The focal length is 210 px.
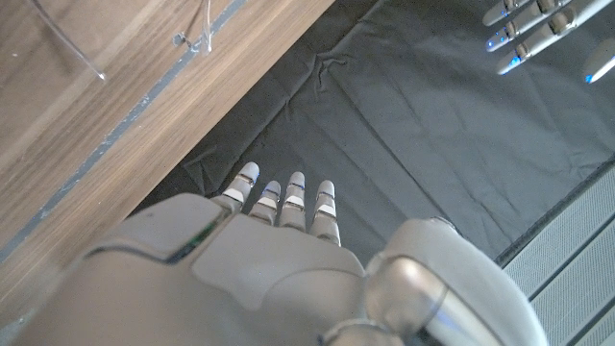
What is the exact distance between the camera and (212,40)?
26.0cm

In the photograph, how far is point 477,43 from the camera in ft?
1.76

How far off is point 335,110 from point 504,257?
0.67m

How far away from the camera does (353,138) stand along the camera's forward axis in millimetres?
550

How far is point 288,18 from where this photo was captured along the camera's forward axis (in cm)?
37.6

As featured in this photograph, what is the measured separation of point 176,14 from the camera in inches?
7.55

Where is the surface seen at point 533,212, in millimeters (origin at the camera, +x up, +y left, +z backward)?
(-90, -667, -641)

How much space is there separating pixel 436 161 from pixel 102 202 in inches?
28.73

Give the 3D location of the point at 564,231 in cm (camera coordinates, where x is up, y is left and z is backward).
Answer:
(-14.3, -77.5, -65.5)

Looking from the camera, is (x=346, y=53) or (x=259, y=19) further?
(x=346, y=53)

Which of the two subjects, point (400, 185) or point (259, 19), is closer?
point (259, 19)

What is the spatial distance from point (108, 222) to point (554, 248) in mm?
1203

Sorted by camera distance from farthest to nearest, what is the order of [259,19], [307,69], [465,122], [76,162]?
[465,122]
[307,69]
[259,19]
[76,162]

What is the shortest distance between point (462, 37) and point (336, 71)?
1.068ft

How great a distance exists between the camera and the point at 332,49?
1.664 ft

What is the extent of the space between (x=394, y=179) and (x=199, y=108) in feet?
1.59

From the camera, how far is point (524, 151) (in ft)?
1.97

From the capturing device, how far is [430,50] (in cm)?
52.8

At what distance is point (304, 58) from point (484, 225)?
2.207 ft

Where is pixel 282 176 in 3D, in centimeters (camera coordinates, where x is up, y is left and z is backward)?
(1.0, 7.6, -55.2)

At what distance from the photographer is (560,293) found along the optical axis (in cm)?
72.0

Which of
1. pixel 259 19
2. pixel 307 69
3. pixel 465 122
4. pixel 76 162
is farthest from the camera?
pixel 465 122

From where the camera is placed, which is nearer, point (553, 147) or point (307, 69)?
point (307, 69)
